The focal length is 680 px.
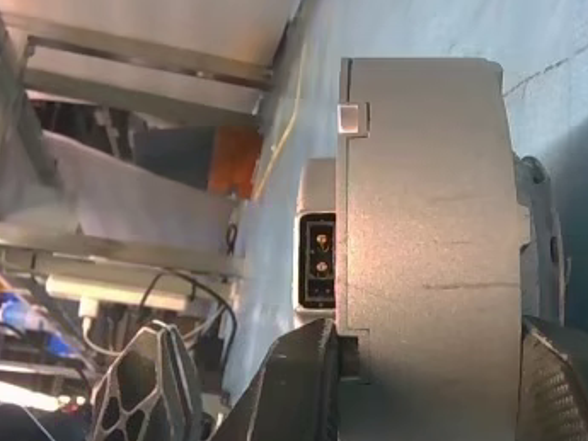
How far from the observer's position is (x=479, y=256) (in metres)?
0.09

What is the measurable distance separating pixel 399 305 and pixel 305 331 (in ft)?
0.04

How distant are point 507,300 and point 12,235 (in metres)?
0.92

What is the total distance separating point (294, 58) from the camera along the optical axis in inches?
32.63

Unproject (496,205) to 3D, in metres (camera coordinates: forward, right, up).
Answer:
(0.093, 0.029, 0.002)

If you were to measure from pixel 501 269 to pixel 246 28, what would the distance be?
89.9cm

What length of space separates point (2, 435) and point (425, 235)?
0.23 meters

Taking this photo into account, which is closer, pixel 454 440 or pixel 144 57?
pixel 454 440

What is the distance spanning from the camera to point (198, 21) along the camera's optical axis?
94.1cm

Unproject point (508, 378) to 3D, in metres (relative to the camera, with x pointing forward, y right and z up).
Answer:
(0.087, 0.029, -0.021)

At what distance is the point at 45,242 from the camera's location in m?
0.94

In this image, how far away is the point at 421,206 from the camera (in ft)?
0.31

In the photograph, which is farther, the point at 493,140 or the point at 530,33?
the point at 530,33

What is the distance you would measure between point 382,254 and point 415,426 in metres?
0.02

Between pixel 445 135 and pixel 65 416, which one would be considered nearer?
pixel 445 135

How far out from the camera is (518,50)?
0.21 m

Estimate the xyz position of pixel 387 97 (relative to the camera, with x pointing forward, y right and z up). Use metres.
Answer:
(0.107, 0.015, 0.019)

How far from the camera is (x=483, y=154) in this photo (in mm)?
98

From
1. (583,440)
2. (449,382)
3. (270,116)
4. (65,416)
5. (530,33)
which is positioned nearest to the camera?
(583,440)

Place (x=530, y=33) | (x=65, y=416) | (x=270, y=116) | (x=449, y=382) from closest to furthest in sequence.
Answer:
(x=449, y=382) → (x=530, y=33) → (x=65, y=416) → (x=270, y=116)

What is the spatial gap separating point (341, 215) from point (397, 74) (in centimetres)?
2.9

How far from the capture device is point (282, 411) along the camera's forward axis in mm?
72

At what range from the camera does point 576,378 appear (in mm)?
71
